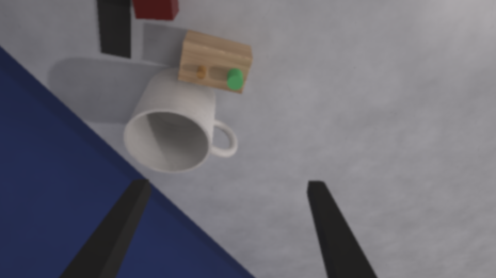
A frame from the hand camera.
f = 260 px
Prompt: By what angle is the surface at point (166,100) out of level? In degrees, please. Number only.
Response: 90

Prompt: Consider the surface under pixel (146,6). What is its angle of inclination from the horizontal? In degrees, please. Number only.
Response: 0

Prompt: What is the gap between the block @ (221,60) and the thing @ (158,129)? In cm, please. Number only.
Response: 0.5

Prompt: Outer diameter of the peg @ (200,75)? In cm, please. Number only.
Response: 0.9

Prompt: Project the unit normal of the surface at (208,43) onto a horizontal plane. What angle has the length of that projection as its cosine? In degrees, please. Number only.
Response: 1

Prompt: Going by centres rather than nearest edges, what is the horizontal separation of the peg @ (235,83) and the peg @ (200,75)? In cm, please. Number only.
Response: 3.5

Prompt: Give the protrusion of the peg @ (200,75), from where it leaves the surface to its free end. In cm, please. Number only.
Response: 1.3

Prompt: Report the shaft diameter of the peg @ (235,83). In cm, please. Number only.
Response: 1.6

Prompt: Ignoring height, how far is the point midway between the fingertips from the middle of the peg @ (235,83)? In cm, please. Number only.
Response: 2.5

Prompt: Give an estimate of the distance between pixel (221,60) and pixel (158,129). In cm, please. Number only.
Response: 13.0

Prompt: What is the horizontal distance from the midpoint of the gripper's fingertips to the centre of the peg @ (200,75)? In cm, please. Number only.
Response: 3.4

